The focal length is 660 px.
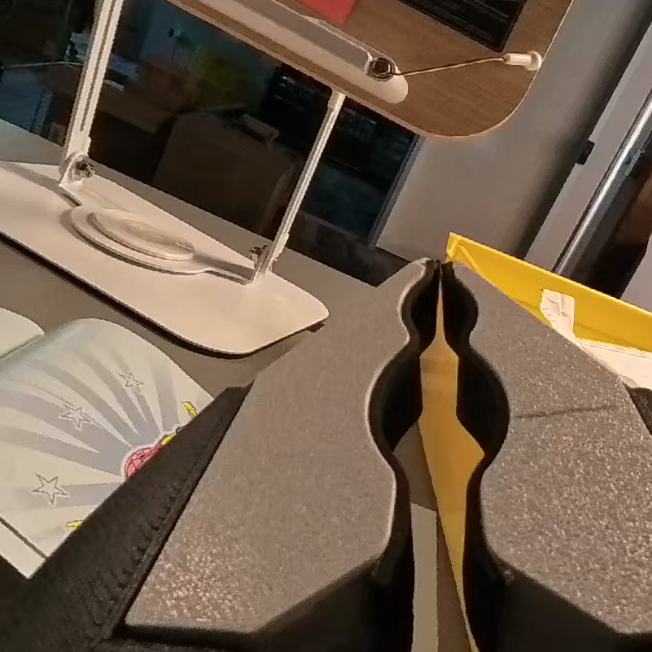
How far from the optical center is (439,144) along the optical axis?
13.056 ft

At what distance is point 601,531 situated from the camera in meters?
0.070

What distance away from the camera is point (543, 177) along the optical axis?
4057 millimetres

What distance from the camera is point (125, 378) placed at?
0.267 metres

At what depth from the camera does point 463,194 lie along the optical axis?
13.413 feet

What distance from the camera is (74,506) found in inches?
8.19

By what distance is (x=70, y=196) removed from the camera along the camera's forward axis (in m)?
0.468

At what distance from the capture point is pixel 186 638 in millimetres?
68
